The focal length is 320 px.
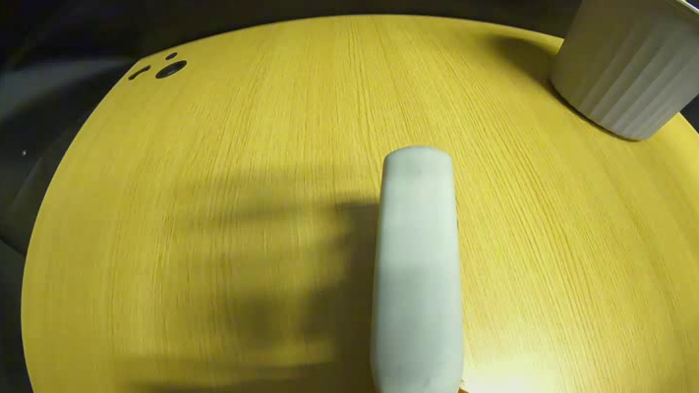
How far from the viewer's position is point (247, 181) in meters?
0.206

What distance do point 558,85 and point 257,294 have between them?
0.348m

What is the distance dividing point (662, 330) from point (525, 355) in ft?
0.430

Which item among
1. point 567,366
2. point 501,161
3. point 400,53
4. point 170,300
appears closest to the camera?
point 567,366

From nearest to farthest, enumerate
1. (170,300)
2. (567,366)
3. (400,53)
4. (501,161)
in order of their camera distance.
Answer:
(567,366)
(170,300)
(501,161)
(400,53)

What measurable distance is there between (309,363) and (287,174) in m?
0.132

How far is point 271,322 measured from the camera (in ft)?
0.500

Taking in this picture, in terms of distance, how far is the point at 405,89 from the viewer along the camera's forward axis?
0.262 m

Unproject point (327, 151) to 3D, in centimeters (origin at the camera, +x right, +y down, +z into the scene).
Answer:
(-1.6, -3.5, 21.8)

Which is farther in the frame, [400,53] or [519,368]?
[400,53]

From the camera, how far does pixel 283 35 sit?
34.4 centimetres

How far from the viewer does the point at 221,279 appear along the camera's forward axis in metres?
0.168

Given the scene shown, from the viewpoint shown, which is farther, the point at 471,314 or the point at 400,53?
the point at 400,53

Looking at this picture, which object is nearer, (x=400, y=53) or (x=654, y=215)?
(x=654, y=215)

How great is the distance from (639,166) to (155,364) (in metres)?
0.440

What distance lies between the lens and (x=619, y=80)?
196 millimetres

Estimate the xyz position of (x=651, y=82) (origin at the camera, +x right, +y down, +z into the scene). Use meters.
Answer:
(0.260, -0.144, 0.171)

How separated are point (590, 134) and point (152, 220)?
0.381 m

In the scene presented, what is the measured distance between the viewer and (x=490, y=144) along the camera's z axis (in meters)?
0.222

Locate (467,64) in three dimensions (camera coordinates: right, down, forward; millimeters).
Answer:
(116, -168, 296)

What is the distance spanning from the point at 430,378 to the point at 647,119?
0.338 metres

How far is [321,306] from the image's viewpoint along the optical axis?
0.515ft

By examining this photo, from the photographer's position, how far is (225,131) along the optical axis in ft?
0.770
